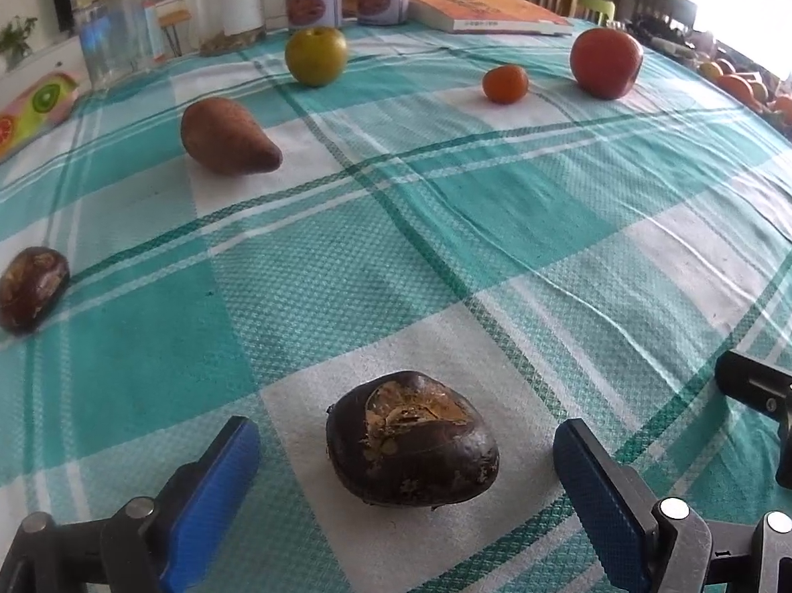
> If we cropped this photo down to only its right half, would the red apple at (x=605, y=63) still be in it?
yes
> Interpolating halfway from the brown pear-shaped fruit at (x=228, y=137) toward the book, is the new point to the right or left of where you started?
right
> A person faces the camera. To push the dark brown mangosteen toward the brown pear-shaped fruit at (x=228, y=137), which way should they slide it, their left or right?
right
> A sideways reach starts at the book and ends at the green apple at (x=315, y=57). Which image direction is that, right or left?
left
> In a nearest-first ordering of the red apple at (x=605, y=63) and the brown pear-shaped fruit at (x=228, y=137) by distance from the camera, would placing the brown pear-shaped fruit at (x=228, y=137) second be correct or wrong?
wrong
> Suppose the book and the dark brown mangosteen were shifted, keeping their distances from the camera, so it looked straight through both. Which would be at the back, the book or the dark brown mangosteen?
the book
